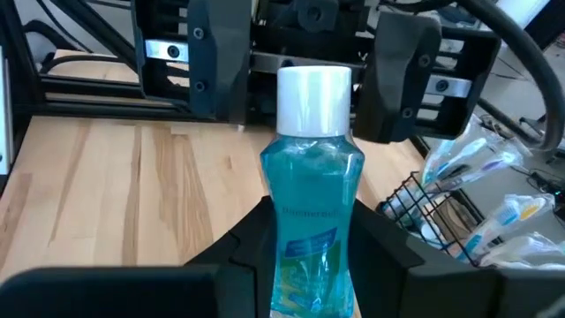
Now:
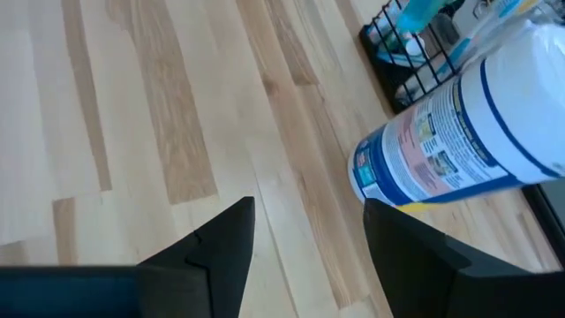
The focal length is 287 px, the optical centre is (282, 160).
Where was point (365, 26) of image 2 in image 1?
[381, 203]
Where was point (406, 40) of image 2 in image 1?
[420, 221]
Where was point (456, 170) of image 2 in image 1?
out of view
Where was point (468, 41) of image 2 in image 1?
[479, 236]
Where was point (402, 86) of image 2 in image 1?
hidden
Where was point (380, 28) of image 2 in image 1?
[394, 207]
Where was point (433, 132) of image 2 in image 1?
out of view
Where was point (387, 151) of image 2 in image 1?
out of view
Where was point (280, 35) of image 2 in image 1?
hidden
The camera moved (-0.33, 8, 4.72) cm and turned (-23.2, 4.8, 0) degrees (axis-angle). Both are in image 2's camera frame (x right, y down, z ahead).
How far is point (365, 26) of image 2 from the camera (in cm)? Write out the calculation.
Same point in image 1: (381, 203)
Lens distortion: small
Without the rotation = (381, 203) rotated by (23.2, -4.8, 0) degrees = (356, 85)
Parallax in y = 85 - 26 = 59 px
Pixels from centre = 85 - 160 = -75 px
Depth = (focal length * move down - pixels from centre * move ahead) / parallax = (287 * 8 - (-75) * 4.72) / 59 = (2296 - (-354)) / 59 = 2650 / 59 = 44.9 cm
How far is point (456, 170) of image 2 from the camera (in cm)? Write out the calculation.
Same point in image 1: out of view, so can't triangulate
Depth by eye ≈ 23.1 cm
